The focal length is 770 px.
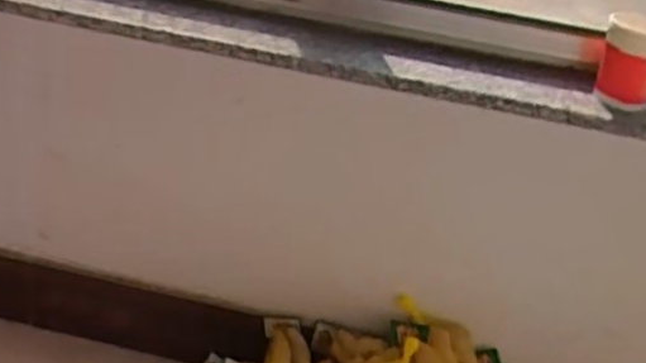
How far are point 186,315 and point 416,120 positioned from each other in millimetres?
535

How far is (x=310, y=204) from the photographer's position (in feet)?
3.52

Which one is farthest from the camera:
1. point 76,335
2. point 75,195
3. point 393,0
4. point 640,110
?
point 76,335

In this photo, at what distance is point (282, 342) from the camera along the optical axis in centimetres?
117.6

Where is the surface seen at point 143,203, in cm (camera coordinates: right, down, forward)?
(-26.4, 3.2, 111.6)

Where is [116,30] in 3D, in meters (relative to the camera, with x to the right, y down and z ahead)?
(-0.241, -0.176, 0.874)

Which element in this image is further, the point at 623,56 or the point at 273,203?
the point at 273,203

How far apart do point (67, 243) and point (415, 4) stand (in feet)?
2.09

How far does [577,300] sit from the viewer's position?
1.14 m

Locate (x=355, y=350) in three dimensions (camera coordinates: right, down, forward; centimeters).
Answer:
(4.8, 25.4, 117.8)

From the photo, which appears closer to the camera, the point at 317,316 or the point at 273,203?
the point at 273,203

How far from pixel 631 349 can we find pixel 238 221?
1.982ft

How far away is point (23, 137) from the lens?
105.8cm

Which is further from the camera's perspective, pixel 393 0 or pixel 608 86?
pixel 393 0

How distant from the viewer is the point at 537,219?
41.74 inches

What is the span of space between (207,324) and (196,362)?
2.84 inches

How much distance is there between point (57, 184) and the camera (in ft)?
3.65

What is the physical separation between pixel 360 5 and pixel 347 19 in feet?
0.08

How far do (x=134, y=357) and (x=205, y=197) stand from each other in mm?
329

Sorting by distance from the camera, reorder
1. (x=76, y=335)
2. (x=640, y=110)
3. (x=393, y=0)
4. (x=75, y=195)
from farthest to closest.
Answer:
(x=76, y=335) → (x=75, y=195) → (x=393, y=0) → (x=640, y=110)

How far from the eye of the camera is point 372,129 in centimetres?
94.4

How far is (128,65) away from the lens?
912 mm

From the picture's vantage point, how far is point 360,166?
39.28 inches
